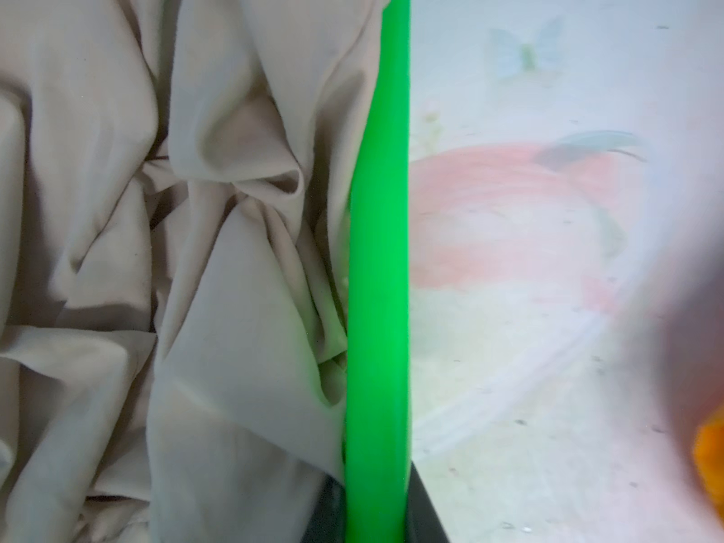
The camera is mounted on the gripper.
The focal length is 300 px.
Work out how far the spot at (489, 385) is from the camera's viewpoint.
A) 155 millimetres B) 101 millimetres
A

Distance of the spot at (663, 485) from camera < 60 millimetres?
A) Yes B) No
B

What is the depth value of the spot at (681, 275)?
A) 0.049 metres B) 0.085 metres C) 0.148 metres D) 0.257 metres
C

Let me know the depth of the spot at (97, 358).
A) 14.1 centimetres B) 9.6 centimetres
A

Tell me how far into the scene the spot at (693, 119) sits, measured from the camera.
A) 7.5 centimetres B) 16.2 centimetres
B

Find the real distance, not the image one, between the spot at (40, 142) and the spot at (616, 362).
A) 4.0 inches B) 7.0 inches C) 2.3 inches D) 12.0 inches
D

